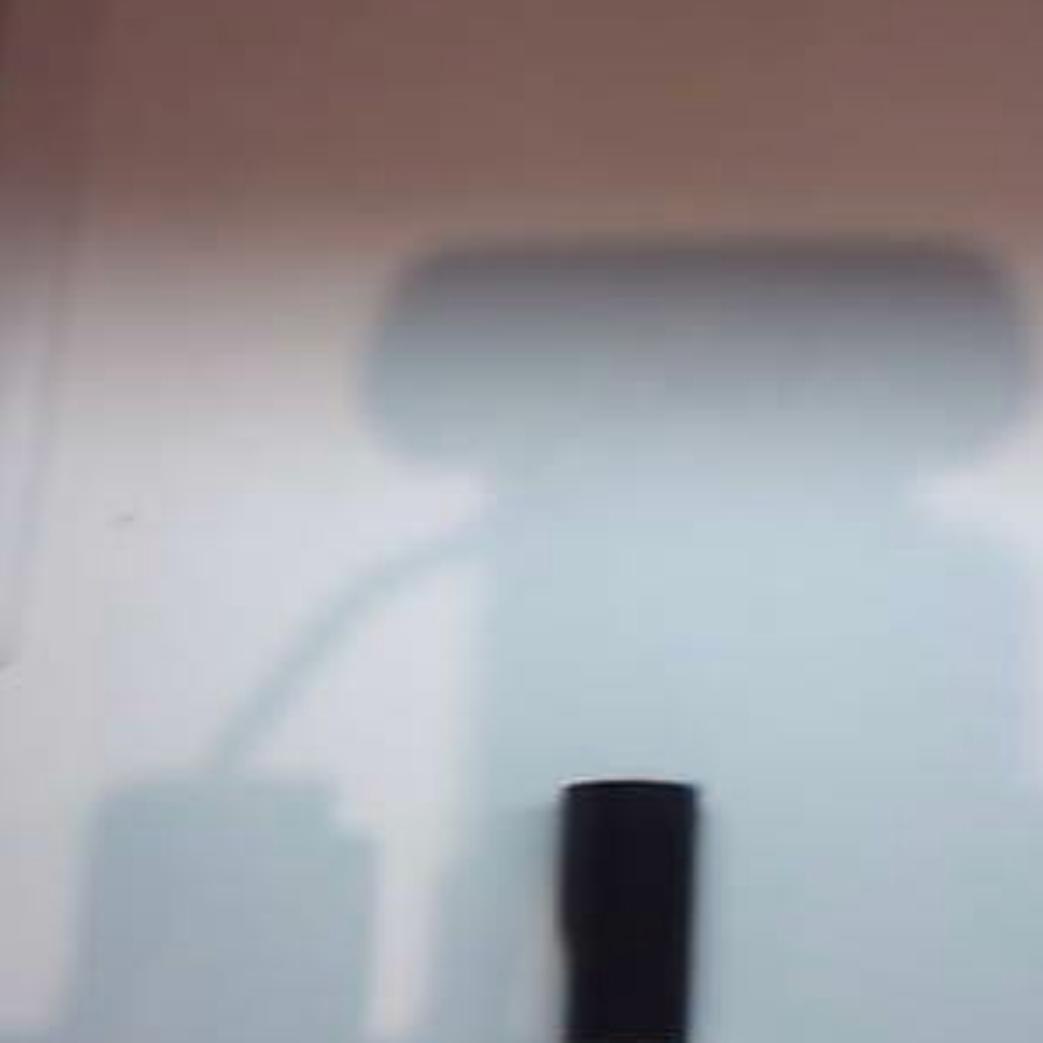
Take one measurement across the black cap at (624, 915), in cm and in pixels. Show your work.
Physical size ≈ 1.5 cm
Opposite edges: (561, 915), (691, 915)
Size in the image = 691 - 561 = 130 px
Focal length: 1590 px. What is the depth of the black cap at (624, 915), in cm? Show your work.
Depth = focal length * physical size / size in the image = 1590 * 1.5 / 130 = 18.3 cm
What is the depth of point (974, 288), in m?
0.208
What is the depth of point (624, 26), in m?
0.216
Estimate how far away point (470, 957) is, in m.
0.197
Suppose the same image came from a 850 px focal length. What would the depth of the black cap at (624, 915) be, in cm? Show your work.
Depth = focal length * physical size / size in the image = 850 * 1.5 / 130 = 9.8 cm
